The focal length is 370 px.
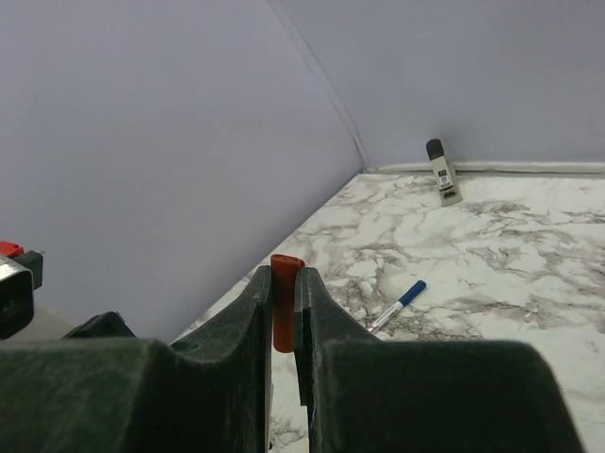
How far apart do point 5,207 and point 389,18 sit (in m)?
0.682

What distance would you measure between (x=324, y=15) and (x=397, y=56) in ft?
0.565

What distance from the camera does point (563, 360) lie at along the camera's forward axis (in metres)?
0.326

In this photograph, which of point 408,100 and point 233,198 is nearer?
point 408,100

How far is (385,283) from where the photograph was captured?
53.0 cm

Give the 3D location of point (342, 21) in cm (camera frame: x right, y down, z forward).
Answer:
(7.0, -37.9, 67.5)

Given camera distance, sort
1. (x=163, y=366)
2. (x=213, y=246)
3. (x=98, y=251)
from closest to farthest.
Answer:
(x=163, y=366) < (x=98, y=251) < (x=213, y=246)

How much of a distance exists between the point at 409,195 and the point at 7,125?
2.191 feet

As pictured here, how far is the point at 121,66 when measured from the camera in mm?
630

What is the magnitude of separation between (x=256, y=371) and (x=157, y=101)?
2.244 ft

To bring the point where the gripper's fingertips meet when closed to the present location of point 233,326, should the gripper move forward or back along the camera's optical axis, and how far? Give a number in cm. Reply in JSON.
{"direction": "back", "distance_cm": 6.3}

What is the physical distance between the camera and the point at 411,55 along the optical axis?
617mm

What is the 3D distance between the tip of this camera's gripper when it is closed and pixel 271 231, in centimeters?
67.8

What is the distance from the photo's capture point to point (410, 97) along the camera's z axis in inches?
26.72

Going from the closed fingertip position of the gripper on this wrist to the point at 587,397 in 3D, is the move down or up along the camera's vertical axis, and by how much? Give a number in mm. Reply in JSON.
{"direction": "down", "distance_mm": 117}

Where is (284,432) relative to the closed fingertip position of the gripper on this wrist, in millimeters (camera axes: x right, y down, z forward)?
(-16, 213, 268)

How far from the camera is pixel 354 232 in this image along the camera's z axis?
684mm

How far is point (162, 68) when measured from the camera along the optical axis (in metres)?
0.663

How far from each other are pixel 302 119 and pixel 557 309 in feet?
2.005

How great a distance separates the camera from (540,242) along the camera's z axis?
0.445 meters

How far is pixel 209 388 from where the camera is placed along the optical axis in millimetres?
47

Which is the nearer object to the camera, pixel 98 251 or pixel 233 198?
pixel 98 251

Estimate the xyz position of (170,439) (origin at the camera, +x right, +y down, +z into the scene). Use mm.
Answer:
(-15, 23, 41)

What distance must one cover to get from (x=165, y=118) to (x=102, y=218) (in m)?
0.212

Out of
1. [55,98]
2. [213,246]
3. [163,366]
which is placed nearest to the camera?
[163,366]

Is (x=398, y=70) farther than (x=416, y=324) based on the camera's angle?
Yes

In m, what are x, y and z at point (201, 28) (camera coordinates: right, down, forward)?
(-0.191, -0.372, 0.688)
